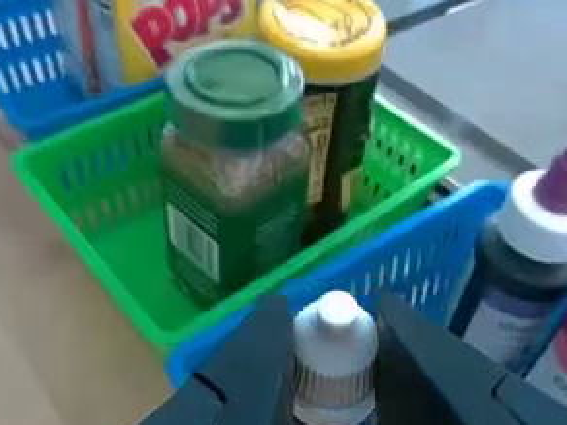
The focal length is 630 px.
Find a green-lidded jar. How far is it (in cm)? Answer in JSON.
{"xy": [233, 136], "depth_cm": 19.6}
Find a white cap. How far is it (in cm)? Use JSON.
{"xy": [548, 235], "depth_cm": 18.4}
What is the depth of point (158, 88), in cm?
28.8
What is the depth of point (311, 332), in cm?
9.5
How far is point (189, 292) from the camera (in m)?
0.267
